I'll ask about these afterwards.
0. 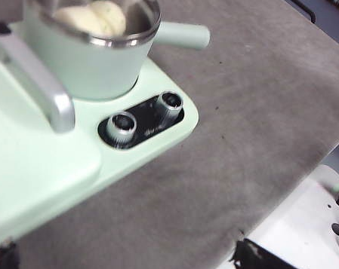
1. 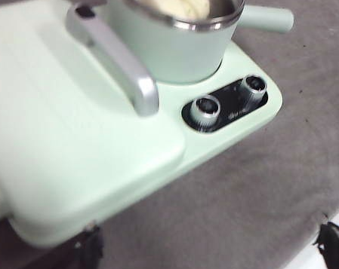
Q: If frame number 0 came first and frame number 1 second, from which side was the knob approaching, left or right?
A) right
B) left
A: B)
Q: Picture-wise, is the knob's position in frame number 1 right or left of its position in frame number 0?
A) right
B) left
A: A)
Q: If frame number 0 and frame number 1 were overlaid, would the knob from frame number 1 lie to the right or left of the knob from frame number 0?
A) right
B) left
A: A)
